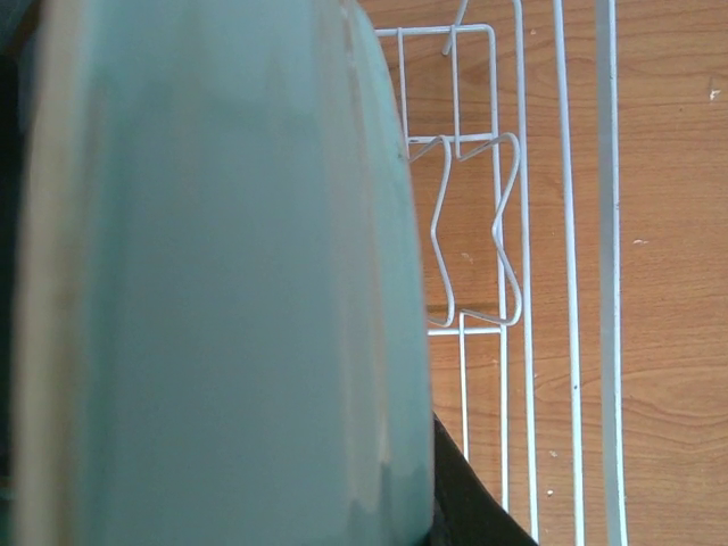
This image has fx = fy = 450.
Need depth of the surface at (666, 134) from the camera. About 264 mm.
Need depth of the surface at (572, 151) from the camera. About 265 mm.
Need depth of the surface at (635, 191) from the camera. About 264 mm.
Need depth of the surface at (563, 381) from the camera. About 264 mm.
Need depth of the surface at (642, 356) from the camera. About 263 mm.
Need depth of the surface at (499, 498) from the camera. About 266 mm.
